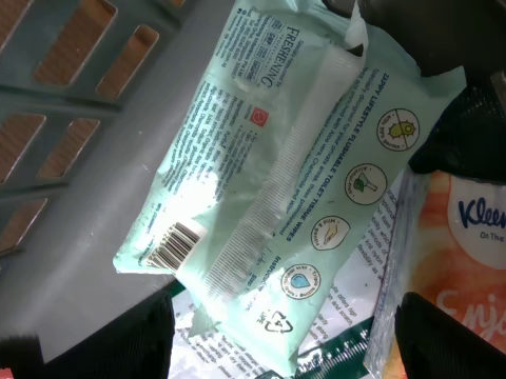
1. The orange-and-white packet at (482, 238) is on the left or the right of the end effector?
Right
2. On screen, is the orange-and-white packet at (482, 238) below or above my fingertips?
Above
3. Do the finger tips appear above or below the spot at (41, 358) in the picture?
Above
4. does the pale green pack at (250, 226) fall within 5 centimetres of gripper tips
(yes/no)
Yes
